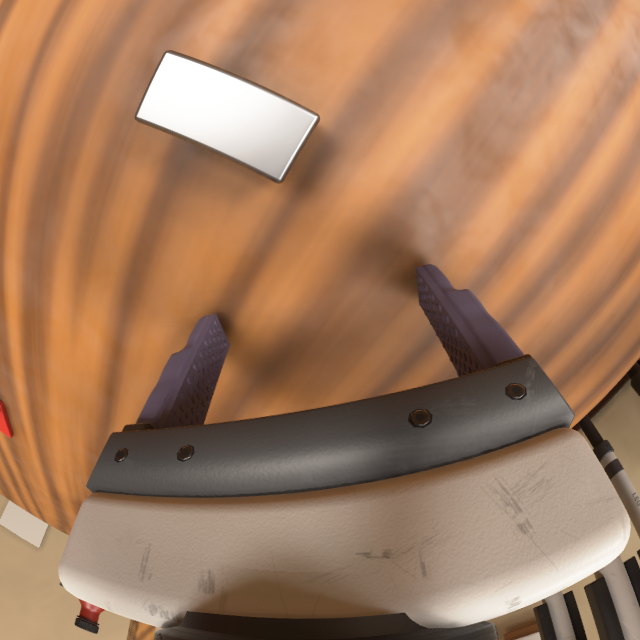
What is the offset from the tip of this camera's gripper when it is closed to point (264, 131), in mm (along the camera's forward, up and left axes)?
(-69, 51, 15)

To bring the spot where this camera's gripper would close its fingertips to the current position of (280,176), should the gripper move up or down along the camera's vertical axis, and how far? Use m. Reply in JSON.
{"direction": "up", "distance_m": 0.039}

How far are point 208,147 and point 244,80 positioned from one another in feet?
0.078

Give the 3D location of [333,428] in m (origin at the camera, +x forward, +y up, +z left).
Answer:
(0.061, -0.021, -0.003)

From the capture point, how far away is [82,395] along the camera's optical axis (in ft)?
0.638

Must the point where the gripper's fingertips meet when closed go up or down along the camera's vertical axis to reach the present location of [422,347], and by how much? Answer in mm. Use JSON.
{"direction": "down", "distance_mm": 21}

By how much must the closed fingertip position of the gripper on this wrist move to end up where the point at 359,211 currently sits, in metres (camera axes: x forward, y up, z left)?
(-0.019, 0.041, -0.019)

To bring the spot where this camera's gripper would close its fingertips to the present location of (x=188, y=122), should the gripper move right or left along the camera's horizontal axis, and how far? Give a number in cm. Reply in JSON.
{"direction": "left", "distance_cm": 3.9}

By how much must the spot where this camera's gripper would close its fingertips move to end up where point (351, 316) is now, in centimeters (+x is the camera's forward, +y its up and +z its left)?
(0.9, -0.4, -1.7)

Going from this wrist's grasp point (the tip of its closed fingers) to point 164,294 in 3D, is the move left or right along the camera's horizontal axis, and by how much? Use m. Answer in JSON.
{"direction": "left", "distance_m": 0.079}

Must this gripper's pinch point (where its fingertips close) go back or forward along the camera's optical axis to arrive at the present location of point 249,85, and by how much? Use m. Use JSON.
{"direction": "back", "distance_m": 0.077}

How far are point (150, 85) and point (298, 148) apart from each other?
5.3 centimetres

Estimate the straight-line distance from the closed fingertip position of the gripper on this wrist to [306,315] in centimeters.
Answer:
1.0

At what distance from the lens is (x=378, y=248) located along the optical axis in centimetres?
14.3

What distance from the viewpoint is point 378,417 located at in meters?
0.060

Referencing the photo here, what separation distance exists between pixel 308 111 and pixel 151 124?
5.0 cm

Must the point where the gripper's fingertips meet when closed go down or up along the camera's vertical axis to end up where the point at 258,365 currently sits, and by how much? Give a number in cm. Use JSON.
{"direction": "down", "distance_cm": 3.1}

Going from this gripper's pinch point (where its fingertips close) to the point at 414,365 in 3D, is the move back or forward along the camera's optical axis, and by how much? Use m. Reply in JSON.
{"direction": "forward", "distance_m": 0.027}

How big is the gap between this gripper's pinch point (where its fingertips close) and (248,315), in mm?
36

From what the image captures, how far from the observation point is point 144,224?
0.133 meters
